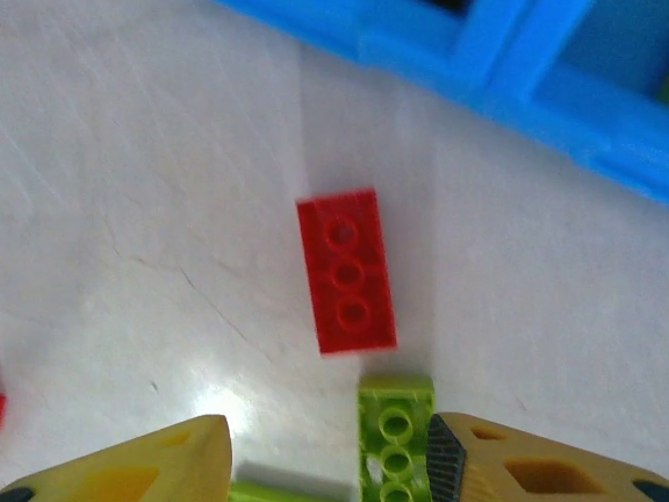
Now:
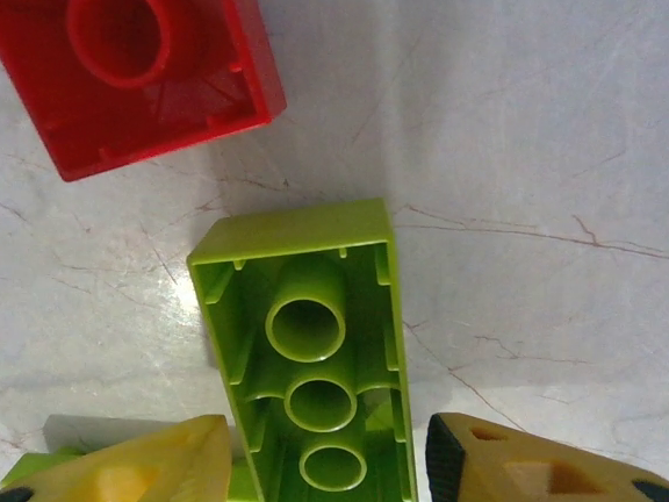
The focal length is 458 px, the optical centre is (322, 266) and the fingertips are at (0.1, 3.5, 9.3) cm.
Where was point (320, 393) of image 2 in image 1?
[396, 461]
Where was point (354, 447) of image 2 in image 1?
[408, 489]
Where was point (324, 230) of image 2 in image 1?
[407, 388]
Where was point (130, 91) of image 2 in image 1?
[351, 332]
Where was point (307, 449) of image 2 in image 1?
[387, 487]
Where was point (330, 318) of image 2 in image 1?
[405, 426]
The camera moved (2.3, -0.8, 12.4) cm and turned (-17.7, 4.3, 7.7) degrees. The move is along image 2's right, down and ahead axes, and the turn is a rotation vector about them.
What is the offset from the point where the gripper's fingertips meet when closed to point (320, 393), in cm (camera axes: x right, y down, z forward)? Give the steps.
Match in image 1: (396, 461)
Lens distortion: small
With the camera's turn undone = (396, 461) rotated by (17.7, -4.3, -7.7) degrees = (371, 300)
Parallax in y = 300 − 393 = -93 px
Pixels from centre = 300 − 266 = 34 px
Depth = (focal length × move down − pixels from centre × move ahead) ÷ parallax = (458 × (-0.8) − 34 × 12.4) ÷ (-93) = (-366.4 − 421.6) ÷ (-93) = -788 ÷ (-93) = 8.5 cm
Right of the camera = (x − centre x) × depth ÷ focal length = (320 − 322) × 8.5 ÷ 458 = 0.0 cm
Down from the camera = (y − centre y) × depth ÷ focal length = (393 − 266) × 8.5 ÷ 458 = 2.4 cm
Offset = (right, down, depth) − fingertips = (0.0, 2.4, 8.5) − (0.1, 3.5, 9.3) = (-0.1, -1.1, -0.8) cm
Between the fingers? maybe
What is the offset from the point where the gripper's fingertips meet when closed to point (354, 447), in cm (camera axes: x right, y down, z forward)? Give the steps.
Match in image 1: (408, 489)
Lens distortion: small
With the camera's turn undone = (408, 489) rotated by (17.7, -4.3, -7.7) degrees = (384, 322)
Parallax in y = 322 − 447 = -125 px
Pixels from centre = 322 − 266 = 56 px
Depth = (focal length × move down − pixels from centre × move ahead) ÷ parallax = (458 × (-0.8) − 56 × 12.4) ÷ (-125) = (-366.4 − 694.4) ÷ (-125) = -1060.8 ÷ (-125) = 8.5 cm
Right of the camera = (x − centre x) × depth ÷ focal length = (354 − 322) × 8.5 ÷ 458 = 0.6 cm
Down from the camera = (y − centre y) × depth ÷ focal length = (447 − 266) × 8.5 ÷ 458 = 3.4 cm
Offset = (right, down, depth) − fingertips = (0.6, 3.4, 8.5) − (0.1, 3.5, 9.3) = (0.5, -0.1, -0.8) cm
Between the fingers? yes
